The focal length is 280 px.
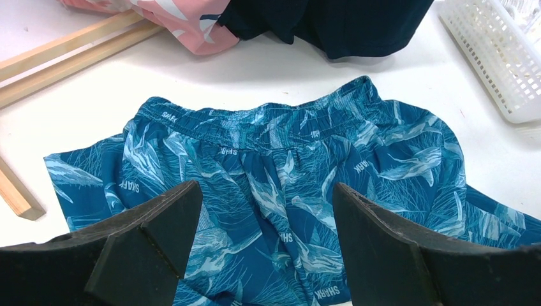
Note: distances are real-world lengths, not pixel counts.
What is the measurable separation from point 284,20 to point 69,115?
0.303 metres

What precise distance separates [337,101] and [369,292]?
315mm

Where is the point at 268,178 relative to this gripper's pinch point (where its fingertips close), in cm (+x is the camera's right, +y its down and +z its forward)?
(-0.1, 0.8, 14.6)

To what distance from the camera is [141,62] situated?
0.374 m

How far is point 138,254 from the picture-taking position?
0.084 meters

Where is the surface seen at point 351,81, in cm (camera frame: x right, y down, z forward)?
(11.6, -11.1, 41.1)

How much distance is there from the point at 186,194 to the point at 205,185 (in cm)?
14.6

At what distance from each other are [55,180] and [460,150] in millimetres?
477

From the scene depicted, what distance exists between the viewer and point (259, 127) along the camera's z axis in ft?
1.117

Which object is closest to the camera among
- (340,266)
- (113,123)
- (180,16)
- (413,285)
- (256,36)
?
(413,285)

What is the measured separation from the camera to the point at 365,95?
0.378 meters

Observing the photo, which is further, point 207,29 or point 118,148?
point 207,29

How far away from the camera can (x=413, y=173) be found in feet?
1.060

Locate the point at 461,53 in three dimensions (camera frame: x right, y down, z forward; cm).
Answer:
(37.1, -20.4, 54.2)

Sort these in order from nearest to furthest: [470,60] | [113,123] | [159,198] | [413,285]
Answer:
[413,285] → [159,198] → [113,123] → [470,60]

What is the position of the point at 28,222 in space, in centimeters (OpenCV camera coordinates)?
(-23.8, 6.5, 26.5)

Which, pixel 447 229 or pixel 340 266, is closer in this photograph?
pixel 340 266

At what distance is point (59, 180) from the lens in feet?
0.905

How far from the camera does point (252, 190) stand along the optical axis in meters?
0.292

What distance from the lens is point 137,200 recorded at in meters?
0.260

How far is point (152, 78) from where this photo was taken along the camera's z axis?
0.367m

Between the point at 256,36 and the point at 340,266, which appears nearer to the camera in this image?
the point at 340,266

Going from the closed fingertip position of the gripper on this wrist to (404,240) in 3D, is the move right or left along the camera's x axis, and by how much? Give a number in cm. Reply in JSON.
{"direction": "right", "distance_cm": 3.8}

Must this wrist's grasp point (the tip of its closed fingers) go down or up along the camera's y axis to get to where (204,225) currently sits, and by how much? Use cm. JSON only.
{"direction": "down", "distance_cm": 4.7}

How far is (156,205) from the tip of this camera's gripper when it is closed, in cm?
6.1

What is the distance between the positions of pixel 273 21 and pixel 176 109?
19.4 cm
